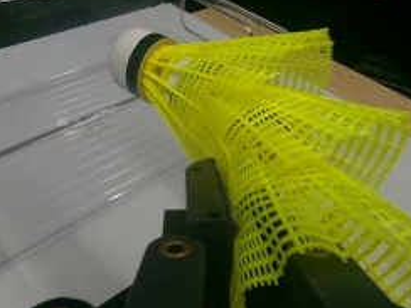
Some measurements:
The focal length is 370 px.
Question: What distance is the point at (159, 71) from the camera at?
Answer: approximately 12.1 cm

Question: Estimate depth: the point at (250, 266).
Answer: approximately 7.3 cm

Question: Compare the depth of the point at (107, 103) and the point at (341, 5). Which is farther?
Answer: the point at (341, 5)

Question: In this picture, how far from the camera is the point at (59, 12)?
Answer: approximately 29.8 cm

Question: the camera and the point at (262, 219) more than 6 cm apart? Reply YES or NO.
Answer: YES

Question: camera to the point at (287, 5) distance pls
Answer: approximately 140.0 cm

